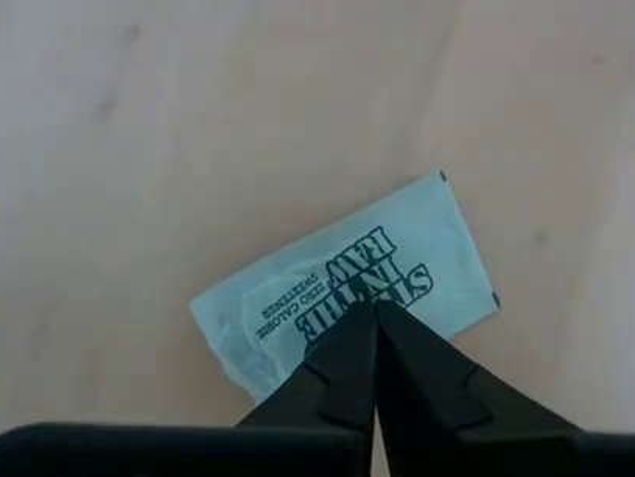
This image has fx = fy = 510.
measured depth of point (288, 242) (meters): 0.109
camera depth of point (231, 208) (meters): 0.107
point (354, 63) depth estimate (meters): 0.114
distance from camera to point (52, 164) (meters): 0.102
viewer distance to point (16, 159) (meters): 0.100
point (442, 136) depth estimate (meters): 0.116
